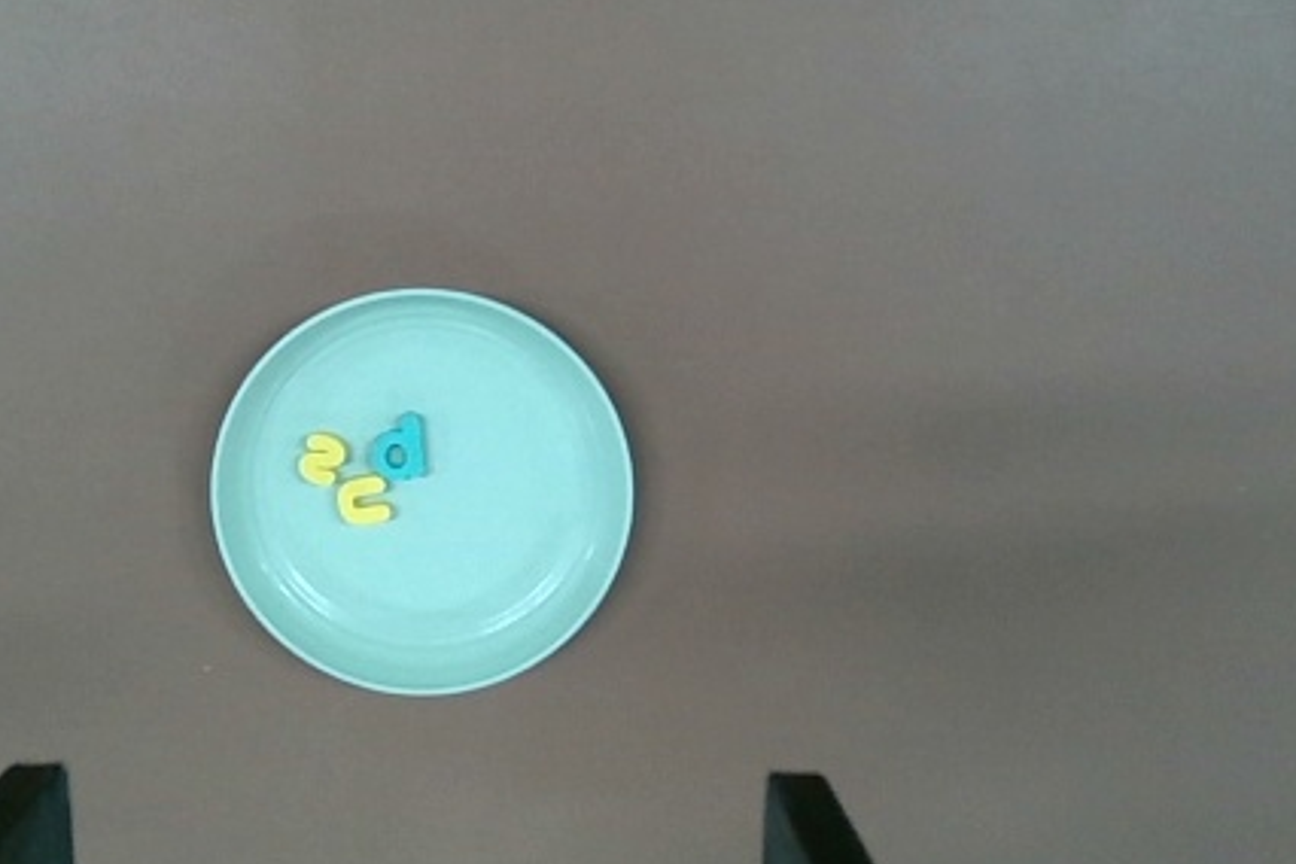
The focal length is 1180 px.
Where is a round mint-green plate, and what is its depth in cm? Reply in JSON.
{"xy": [494, 555], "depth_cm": 58.2}
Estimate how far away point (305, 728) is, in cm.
60.4
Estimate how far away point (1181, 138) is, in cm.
55.5
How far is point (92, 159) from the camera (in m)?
0.55
